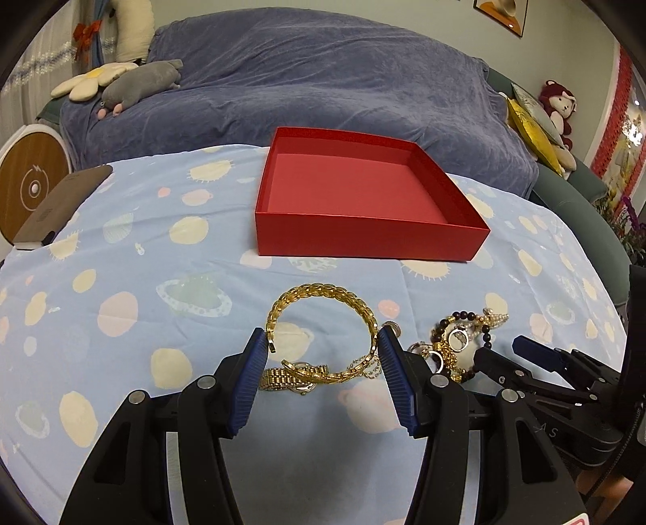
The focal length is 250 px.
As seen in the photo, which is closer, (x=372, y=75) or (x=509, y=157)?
(x=509, y=157)

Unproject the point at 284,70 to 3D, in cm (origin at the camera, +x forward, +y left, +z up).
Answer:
(84.3, 17.7, 89.7)

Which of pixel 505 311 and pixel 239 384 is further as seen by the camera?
pixel 505 311

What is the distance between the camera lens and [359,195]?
0.32m

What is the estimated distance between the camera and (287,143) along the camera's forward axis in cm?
36.4

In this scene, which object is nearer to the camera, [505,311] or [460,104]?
[505,311]

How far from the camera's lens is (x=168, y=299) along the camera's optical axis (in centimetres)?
18.0

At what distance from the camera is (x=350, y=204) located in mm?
302

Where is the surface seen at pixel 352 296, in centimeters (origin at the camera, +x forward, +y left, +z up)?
(14.0, -1.6, -1.4)

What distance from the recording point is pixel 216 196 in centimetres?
27.9

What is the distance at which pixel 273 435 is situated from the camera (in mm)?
131

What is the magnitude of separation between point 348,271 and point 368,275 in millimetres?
19

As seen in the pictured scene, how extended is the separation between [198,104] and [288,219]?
0.81 metres

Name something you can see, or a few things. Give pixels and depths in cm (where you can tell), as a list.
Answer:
- gold link watch band [279,378]
- blue cover [324,80]: 87.6 cm
- empty red box [362,194]: 32.2 cm
- round wooden disc [29,186]
- gold cuff bracelet [324,291]

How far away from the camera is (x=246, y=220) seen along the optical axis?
257 mm

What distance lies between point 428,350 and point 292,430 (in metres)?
0.12

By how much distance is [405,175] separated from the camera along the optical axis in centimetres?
38.2

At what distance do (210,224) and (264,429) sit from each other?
0.21 meters
